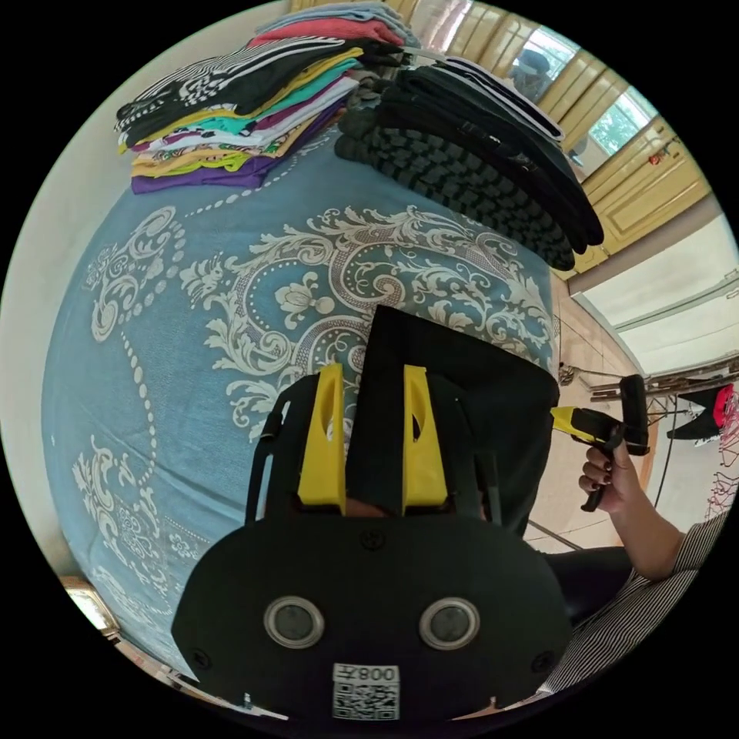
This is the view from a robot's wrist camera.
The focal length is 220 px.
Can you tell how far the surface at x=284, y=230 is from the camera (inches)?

8.5 inches.

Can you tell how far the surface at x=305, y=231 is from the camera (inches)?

8.6 inches.

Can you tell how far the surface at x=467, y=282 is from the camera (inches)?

9.3 inches.

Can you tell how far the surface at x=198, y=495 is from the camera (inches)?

6.7 inches.

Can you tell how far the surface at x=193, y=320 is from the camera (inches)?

7.5 inches.

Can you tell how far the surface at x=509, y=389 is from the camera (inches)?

8.6 inches.

